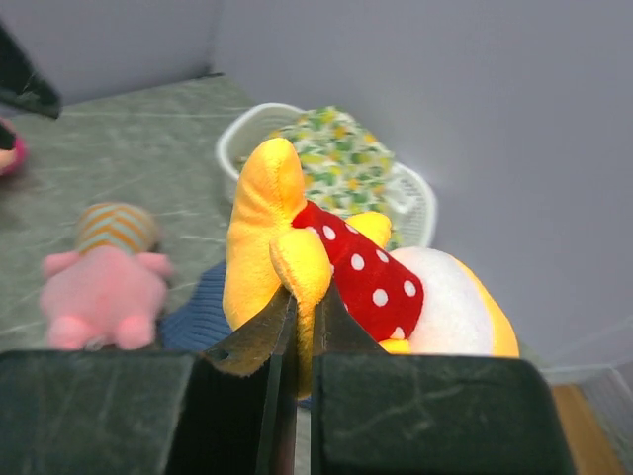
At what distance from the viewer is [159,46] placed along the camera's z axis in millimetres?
726

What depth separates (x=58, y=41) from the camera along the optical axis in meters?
0.585

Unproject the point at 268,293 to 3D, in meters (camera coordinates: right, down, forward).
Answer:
(-0.021, 0.022, 0.149)

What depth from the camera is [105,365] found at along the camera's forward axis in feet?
0.108

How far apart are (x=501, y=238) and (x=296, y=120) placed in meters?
0.405

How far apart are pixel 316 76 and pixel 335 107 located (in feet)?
0.290

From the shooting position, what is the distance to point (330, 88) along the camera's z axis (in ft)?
2.353

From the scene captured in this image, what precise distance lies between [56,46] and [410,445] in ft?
2.497

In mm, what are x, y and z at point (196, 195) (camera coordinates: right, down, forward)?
(-201, -63, 610)

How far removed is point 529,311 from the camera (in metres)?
0.658

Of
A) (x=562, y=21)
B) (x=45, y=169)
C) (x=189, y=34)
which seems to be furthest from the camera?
(x=189, y=34)

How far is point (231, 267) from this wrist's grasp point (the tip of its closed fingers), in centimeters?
3.8

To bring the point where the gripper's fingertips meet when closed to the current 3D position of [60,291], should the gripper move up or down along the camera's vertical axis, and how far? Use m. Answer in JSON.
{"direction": "down", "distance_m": 0.037}

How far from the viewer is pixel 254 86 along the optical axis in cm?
81.7

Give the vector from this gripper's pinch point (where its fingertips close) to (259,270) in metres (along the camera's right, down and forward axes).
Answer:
(-0.020, -0.004, 0.006)

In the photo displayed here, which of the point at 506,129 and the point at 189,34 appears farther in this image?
the point at 189,34

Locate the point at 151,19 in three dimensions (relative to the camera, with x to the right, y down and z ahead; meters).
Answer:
(-0.303, -0.380, 0.677)

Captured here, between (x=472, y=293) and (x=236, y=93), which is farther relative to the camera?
(x=236, y=93)

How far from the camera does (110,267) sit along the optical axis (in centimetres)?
39.9

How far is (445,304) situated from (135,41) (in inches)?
28.97

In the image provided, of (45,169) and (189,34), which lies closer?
(45,169)

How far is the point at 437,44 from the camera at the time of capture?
575mm

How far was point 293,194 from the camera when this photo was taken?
0.165 meters

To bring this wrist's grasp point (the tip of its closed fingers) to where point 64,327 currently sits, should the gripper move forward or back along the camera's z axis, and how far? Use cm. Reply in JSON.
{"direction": "forward", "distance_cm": 21.0}

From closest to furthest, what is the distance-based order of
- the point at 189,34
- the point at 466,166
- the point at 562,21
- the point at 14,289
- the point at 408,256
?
the point at 408,256
the point at 14,289
the point at 562,21
the point at 466,166
the point at 189,34

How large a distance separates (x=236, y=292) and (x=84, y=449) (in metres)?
0.131

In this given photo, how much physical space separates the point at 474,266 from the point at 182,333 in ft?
1.646
